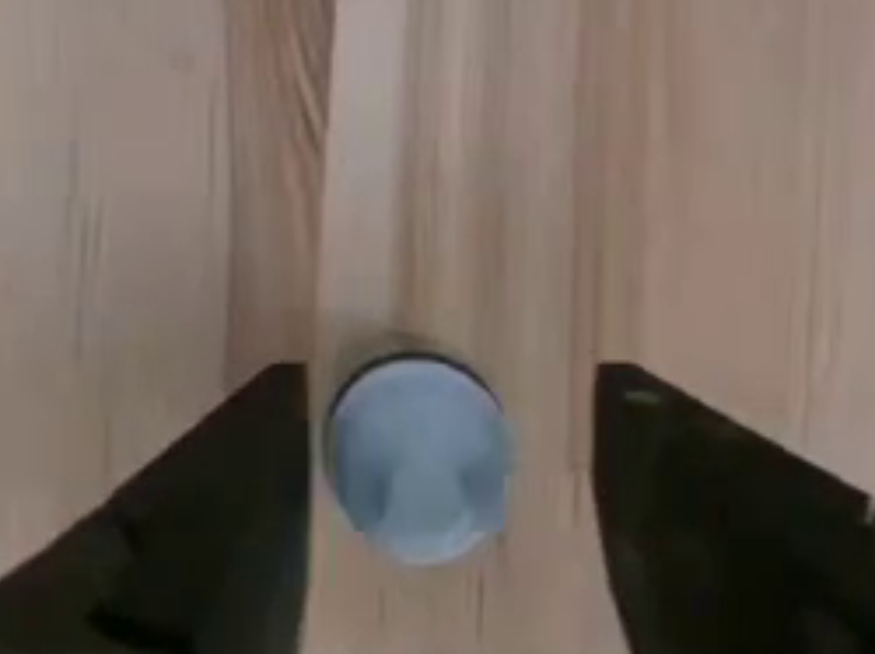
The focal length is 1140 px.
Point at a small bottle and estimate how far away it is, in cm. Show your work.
Pixel: (418, 424)
Opposite edges: (418, 351), (418, 564)
Size in pixels = 564 − 351 = 213 px
Real size ≈ 1.9 cm
Depth = focal length × real size / size in pixels = 1140 × 1.9 / 213 = 10.2 cm
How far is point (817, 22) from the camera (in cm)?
13.7
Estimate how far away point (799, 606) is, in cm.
6.6
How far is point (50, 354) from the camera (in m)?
0.138
